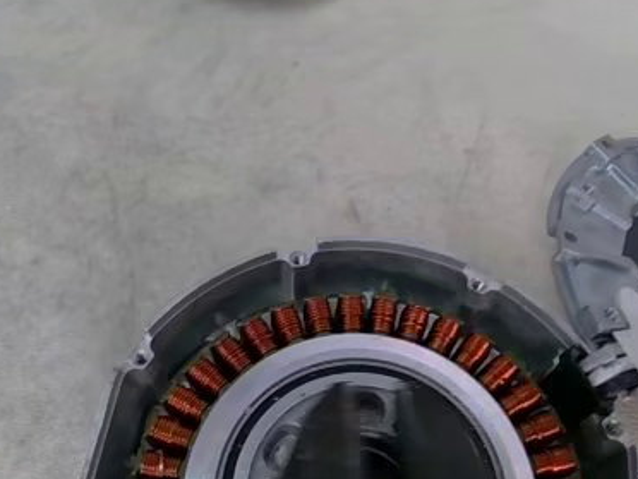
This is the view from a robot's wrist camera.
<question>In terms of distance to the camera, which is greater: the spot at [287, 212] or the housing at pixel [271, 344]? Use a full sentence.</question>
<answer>Measured from the camera, the farther of the spot at [287, 212] and the housing at pixel [271, 344] is the spot at [287, 212].</answer>
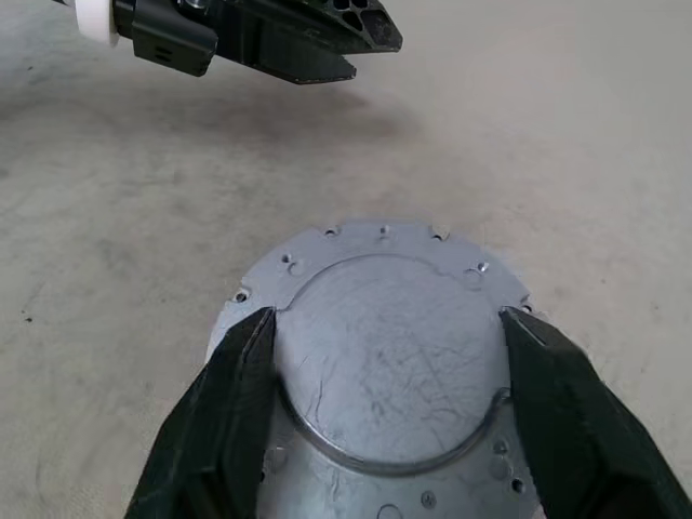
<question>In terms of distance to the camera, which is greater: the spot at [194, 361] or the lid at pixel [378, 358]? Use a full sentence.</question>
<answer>Measured from the camera, the farther of the spot at [194, 361] and the lid at pixel [378, 358] is the spot at [194, 361].</answer>
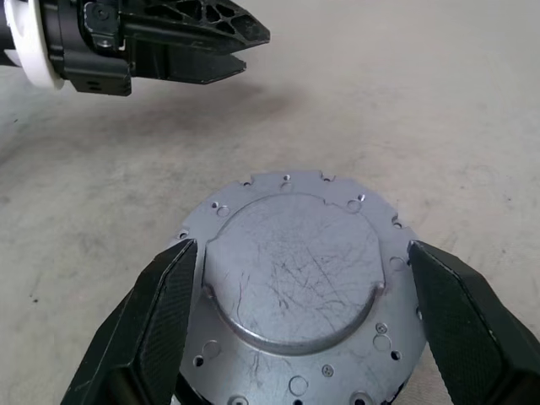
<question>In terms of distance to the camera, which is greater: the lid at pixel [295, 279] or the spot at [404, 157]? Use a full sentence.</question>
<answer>Measured from the camera, the farther of the lid at pixel [295, 279] and the spot at [404, 157] is the spot at [404, 157].</answer>
